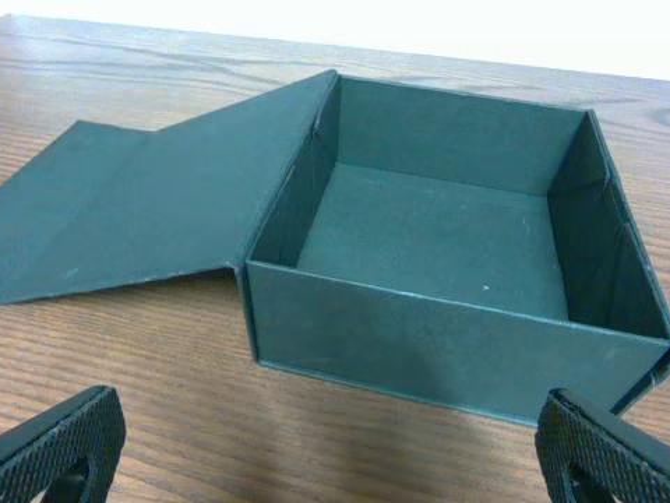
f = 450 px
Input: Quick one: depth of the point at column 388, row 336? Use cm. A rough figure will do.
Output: 21
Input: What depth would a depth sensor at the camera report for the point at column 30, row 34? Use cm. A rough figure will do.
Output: 56
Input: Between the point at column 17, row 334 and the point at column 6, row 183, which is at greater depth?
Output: point at column 6, row 183
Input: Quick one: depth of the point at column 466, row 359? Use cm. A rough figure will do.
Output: 21
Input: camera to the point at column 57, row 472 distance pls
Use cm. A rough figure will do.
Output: 7
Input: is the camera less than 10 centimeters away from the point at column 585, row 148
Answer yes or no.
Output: no
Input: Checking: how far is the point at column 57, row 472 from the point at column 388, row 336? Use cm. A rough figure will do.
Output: 15
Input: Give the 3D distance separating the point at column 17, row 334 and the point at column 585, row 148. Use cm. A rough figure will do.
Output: 37
